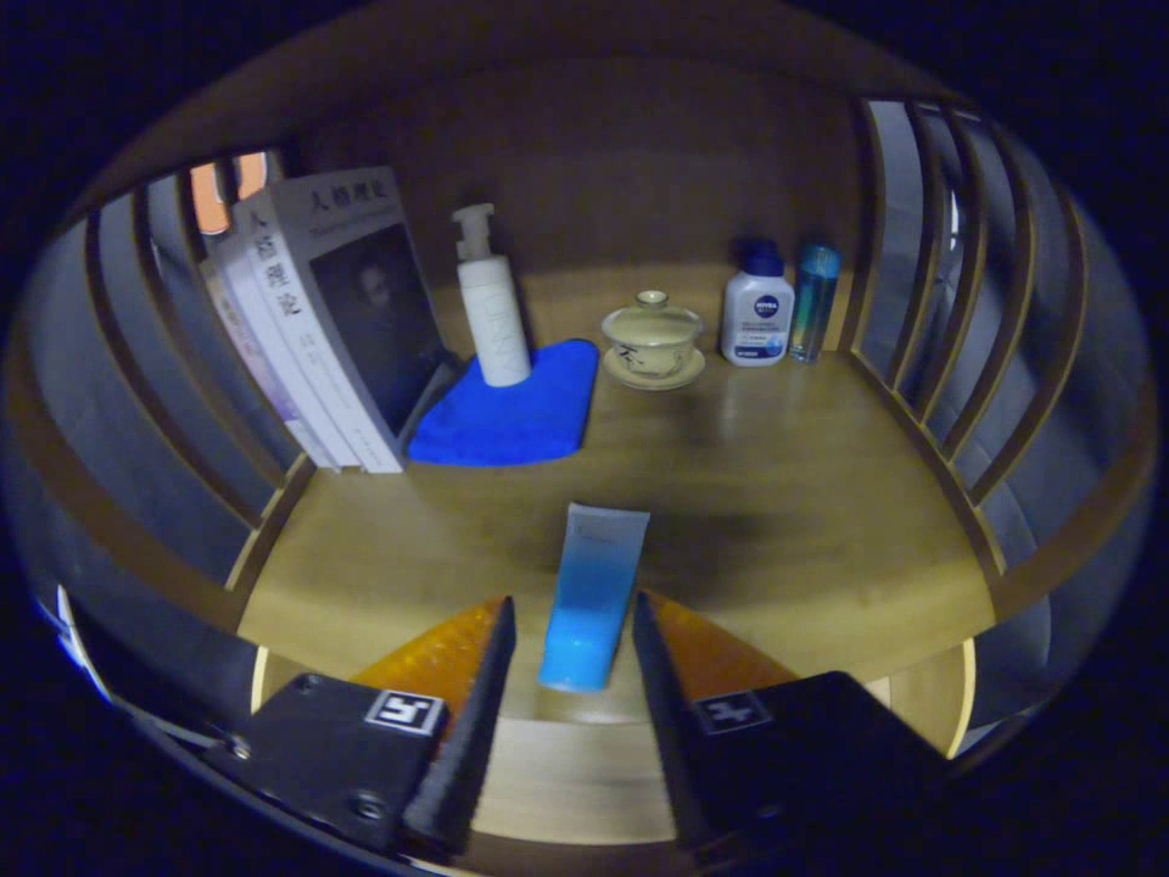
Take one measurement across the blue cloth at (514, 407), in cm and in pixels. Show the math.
Real size ≈ 13.8 cm
Edge pixels: (419, 423), (589, 395)
Size in the image = √((589 − 419)² + (423 − 395)²) = 172 px
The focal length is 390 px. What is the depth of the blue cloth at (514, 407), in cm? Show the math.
Depth = focal length × real size ÷ size in the image = 390 × 13.8 ÷ 172 = 31.3 cm
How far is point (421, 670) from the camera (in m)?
0.083
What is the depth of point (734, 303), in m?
0.300
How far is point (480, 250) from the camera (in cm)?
27.8
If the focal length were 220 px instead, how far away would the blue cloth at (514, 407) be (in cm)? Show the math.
Depth = focal length × real size ÷ size in the image = 220 × 13.8 ÷ 172 = 17.7 cm
